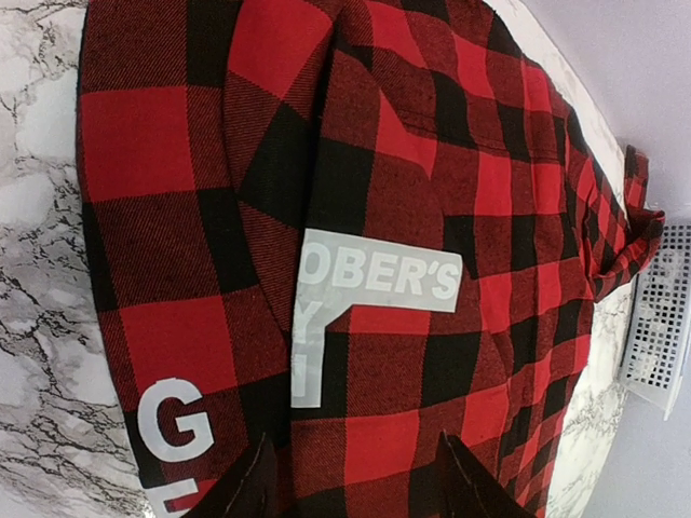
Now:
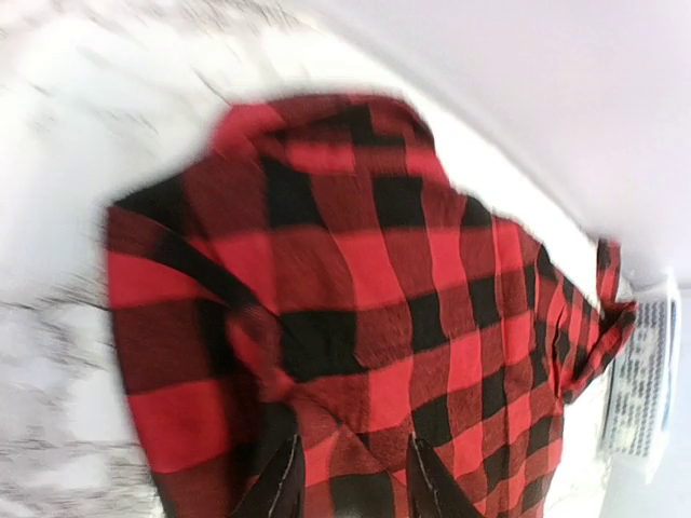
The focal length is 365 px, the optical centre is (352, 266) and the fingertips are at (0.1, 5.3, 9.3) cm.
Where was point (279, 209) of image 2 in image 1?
out of view
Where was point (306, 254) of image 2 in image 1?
out of view
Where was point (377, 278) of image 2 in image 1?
[396, 31]
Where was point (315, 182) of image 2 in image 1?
out of view
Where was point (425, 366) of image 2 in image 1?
[451, 164]
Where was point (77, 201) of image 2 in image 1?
out of view
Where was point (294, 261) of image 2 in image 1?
out of view
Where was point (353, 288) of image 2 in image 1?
[372, 25]
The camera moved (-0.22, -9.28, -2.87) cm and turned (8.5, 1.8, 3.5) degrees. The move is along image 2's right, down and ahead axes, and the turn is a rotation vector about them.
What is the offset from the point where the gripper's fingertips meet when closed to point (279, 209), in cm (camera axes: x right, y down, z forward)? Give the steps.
In image 1: out of view, so can't triangulate
Estimated depth ≈ 16.0 cm
Right of the camera = (x - centre x) * depth / focal length = (279 - 352) * 16.0 / 365 = -3.2 cm
Down from the camera = (y - centre y) * depth / focal length = (209 - 266) * 16.0 / 365 = -2.5 cm
From the fingertips = (right, down, depth) - fingertips = (-3.2, -2.5, 16.0) - (0.1, 5.3, 9.3) = (-3.3, -7.8, 6.7) cm
Would closing now pinch that exact spot? no
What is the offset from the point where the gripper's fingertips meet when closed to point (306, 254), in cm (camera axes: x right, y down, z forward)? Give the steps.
In image 1: out of view, so can't triangulate
Estimated depth ≈ 16.4 cm
Right of the camera = (x - centre x) * depth / focal length = (306 - 352) * 16.4 / 365 = -2.1 cm
Down from the camera = (y - centre y) * depth / focal length = (254 - 266) * 16.4 / 365 = -0.5 cm
From the fingertips = (right, down, depth) - fingertips = (-2.1, -0.5, 16.4) - (0.1, 5.3, 9.3) = (-2.2, -5.8, 7.1) cm
Would closing now pinch that exact spot? no
